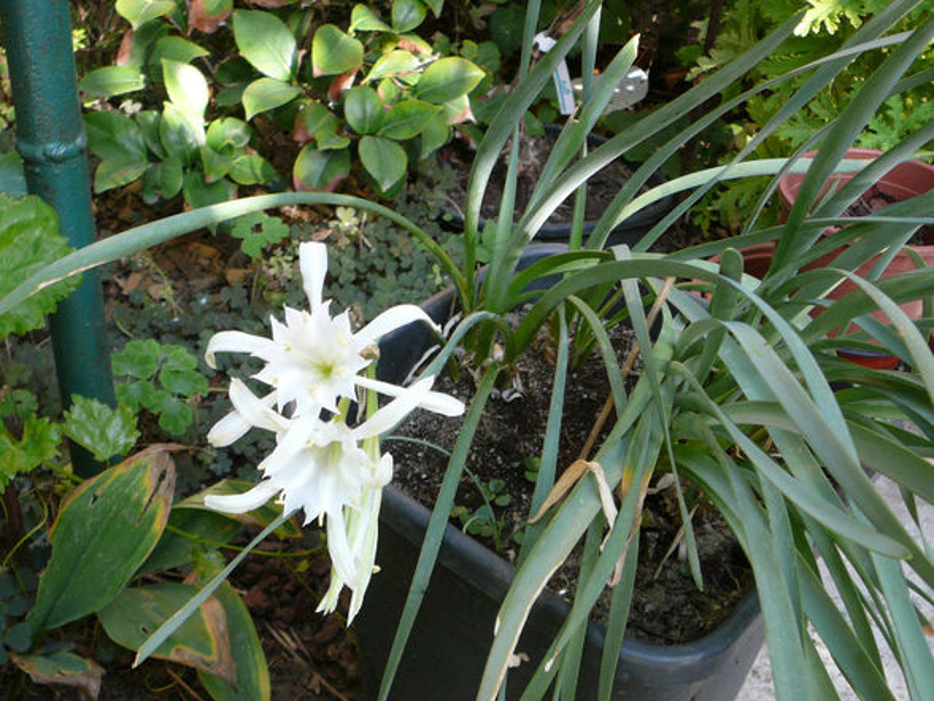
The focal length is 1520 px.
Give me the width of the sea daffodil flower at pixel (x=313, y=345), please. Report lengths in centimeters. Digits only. 10.4
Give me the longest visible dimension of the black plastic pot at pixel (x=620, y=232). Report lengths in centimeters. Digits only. 21.6
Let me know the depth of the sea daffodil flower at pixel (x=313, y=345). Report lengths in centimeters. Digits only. 72.0
